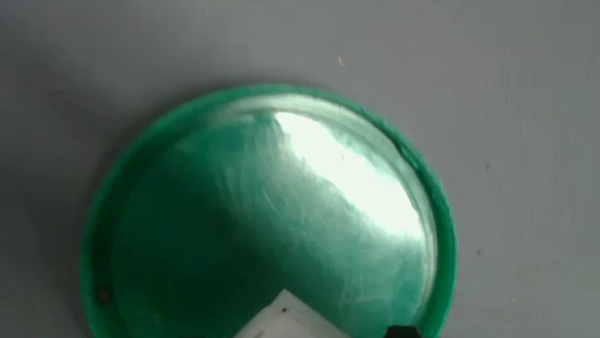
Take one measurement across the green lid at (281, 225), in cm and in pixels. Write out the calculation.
True span ≈ 8.8 cm
Edges: (81, 261), (444, 196)
Apparent span = sqrt((444 - 81)^2 + (261 - 196)^2) = 369 px
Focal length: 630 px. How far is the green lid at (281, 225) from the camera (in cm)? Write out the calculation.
Depth = focal length * true span / apparent span = 630 * 8.8 / 369 = 15.0 cm
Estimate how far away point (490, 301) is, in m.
0.167
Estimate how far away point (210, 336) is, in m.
0.161
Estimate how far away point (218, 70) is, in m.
0.147
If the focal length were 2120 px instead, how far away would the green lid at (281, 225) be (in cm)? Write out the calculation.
Depth = focal length * true span / apparent span = 2120 * 8.8 / 369 = 50.6 cm
